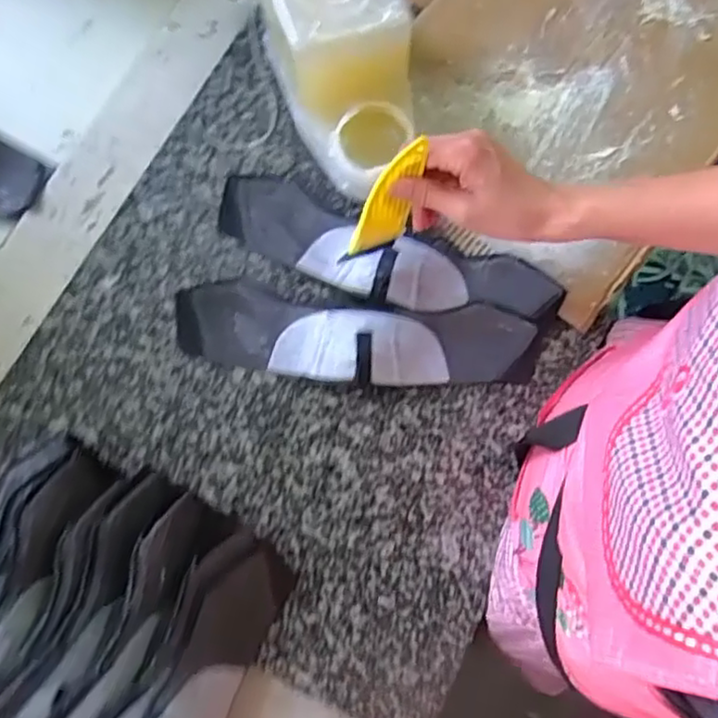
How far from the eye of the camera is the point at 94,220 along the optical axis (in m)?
0.627

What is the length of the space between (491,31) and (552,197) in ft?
0.910

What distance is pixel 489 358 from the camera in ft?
1.936

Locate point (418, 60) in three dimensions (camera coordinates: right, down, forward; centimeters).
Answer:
(5.7, -28.7, 62.6)

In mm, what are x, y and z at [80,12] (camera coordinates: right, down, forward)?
(-283, -354, 679)

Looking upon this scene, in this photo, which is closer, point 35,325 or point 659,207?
point 659,207

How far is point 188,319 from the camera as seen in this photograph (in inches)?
23.49

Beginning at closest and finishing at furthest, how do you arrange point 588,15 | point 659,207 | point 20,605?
point 659,207, point 20,605, point 588,15

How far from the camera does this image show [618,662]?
1.011ft

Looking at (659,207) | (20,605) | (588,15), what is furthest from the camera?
(588,15)

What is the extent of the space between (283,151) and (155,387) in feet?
0.822

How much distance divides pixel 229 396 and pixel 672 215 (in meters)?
0.383

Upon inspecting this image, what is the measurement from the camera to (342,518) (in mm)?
572

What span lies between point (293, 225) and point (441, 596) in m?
0.348

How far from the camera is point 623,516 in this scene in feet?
1.021

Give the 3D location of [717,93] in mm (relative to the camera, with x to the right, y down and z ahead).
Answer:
(357, -265, 634)

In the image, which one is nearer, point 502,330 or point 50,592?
point 50,592

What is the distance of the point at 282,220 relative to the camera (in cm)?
60.8

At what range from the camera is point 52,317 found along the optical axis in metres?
0.594

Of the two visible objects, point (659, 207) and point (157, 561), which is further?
point (157, 561)

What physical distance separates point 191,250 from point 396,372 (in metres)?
0.218

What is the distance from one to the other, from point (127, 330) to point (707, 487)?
48.2 centimetres

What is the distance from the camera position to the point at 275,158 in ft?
2.081
